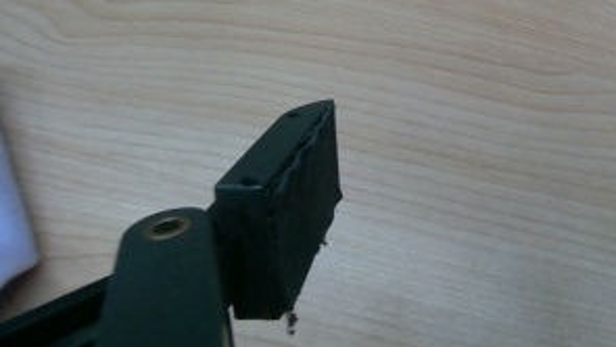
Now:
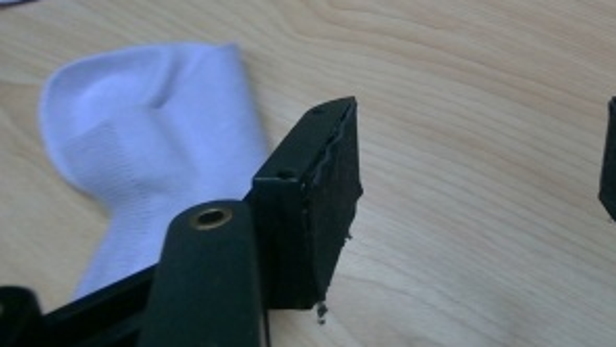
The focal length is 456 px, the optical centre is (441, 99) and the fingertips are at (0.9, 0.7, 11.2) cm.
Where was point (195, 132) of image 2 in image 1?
out of view
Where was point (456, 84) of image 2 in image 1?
[244, 55]
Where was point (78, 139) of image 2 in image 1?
out of view
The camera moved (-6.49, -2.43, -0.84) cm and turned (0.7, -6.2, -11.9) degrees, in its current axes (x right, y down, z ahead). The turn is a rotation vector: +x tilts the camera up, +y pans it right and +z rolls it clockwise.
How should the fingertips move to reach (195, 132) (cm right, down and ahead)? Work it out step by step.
Match in image 1: out of view, so can't triangulate
Depth ≈ 17.3 cm
Right of the camera = (x − centre x) × depth ÷ focal length = (195 − 441) × 17.3 ÷ 456 = -9.3 cm
Down from the camera = (y − centre y) × depth ÷ focal length = (132 − 99) × 17.3 ÷ 456 = 1.3 cm
From the fingertips = (right, down, depth) − fingertips = (-9.3, 1.3, 17.3) − (0.9, 0.7, 11.2) = (-10.2, 0.6, 6.1) cm
Would the fingertips close on that exact spot? no
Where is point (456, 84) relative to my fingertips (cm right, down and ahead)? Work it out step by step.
Match in image 1: (244, 55)
Lens distortion: small
With the camera's turn undone = (244, 55) rotated by (-0.7, 6.2, 11.9) degrees = (312, 29)
Disparity in x = 312 − 456 = -144 px
Pixels from centre = 312 − 441 = -129 px
Depth = (focal length × move right − pixels from centre × move ahead) ÷ disparity = (456 × (-6.49) − (-129) × (-0.84)) ÷ (-144) = (-2959.44 − 108.36) ÷ (-144) = -3067.8 ÷ (-144) = 21.3 cm
Right of the camera = (x − centre x) × depth ÷ focal length = (456 − 441) × 21.3 ÷ 456 = 0.7 cm
Down from the camera = (y − centre y) × depth ÷ focal length = (84 − 99) × 21.3 ÷ 456 = -0.7 cm
From the fingertips = (right, down, depth) − fingertips = (0.7, -0.7, 21.3) − (0.9, 0.7, 11.2) = (-0.2, -1.4, 10.1) cm
Would the fingertips close on that exact spot? no
